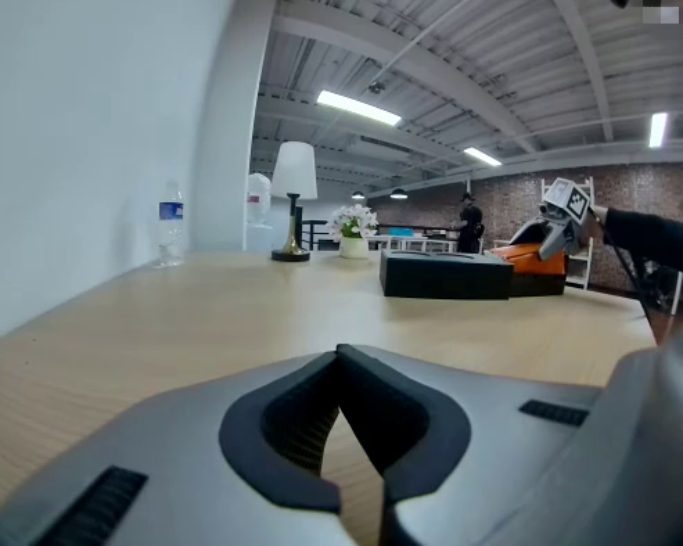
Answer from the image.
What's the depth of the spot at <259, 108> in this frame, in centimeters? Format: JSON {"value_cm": 233.6}
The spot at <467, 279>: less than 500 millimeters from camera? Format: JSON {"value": true}
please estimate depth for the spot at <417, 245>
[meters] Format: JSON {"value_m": 3.369}
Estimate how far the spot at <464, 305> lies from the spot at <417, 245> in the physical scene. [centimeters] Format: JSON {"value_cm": 326.5}
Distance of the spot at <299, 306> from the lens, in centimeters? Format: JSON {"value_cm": 29.8}
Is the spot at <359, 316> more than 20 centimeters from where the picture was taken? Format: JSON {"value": true}
